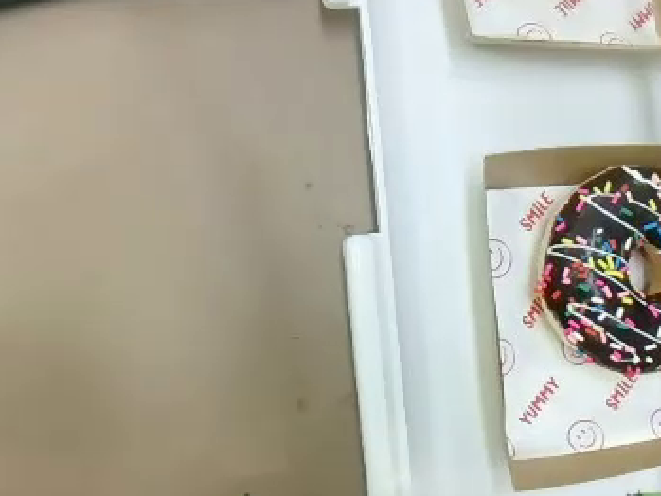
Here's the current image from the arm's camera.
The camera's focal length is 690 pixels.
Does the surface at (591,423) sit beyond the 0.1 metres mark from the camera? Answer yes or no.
Yes.
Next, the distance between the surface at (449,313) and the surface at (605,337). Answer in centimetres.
6.7 centimetres.
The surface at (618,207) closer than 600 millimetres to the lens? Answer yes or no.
Yes.
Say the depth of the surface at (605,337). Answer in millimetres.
264 millimetres.
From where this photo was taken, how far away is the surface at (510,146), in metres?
0.297 metres.
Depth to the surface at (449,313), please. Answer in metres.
0.293 metres.
